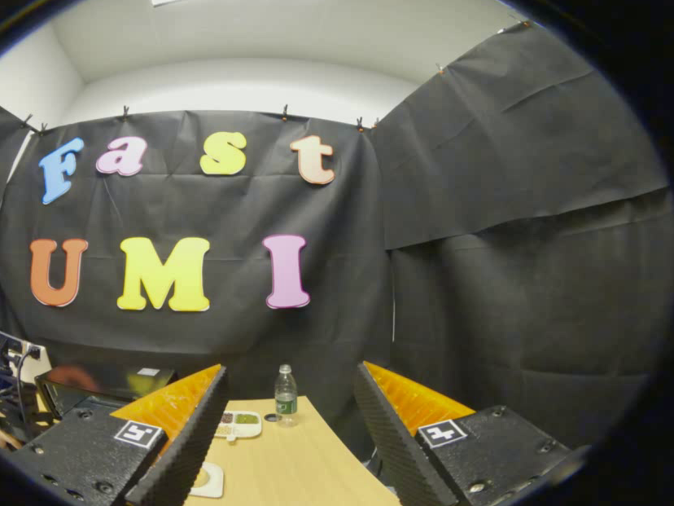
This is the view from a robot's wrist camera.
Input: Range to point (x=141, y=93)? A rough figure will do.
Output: ~35 inches
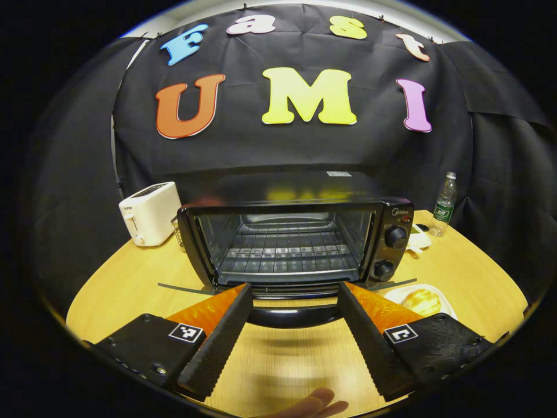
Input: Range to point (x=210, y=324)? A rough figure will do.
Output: ~3 inches
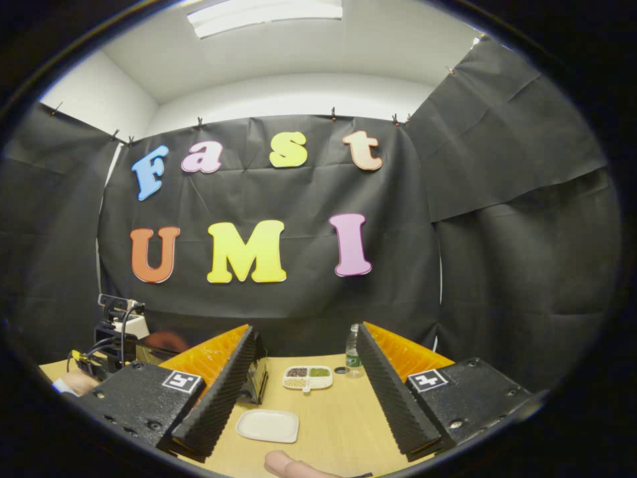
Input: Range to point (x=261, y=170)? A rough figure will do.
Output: ~40 inches
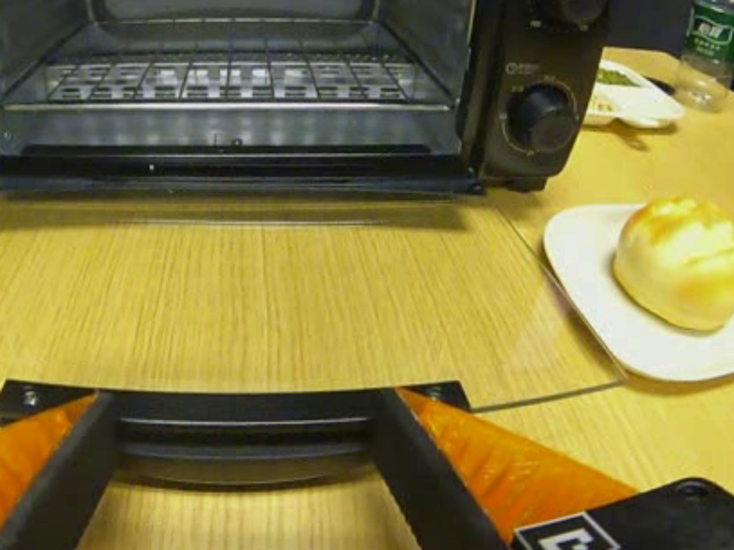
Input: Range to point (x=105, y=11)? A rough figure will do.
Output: ~14 inches
